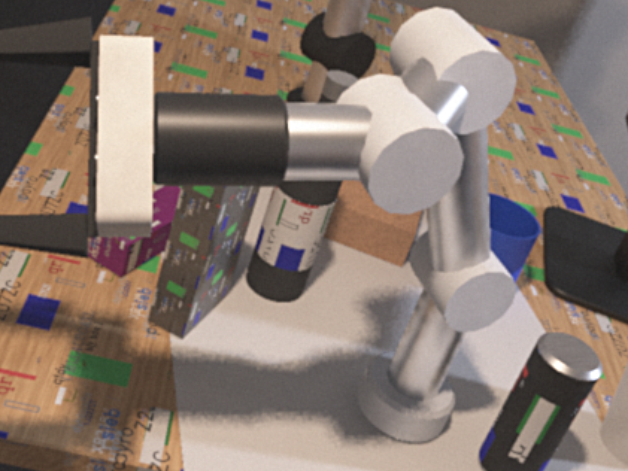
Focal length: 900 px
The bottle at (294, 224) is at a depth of 82.7 cm.
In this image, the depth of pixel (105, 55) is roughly 49.6 cm.
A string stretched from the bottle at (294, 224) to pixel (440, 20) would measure 29.3 cm.
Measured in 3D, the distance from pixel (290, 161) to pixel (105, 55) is 12.1 cm.
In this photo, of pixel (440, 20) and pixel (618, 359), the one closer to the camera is pixel (440, 20).
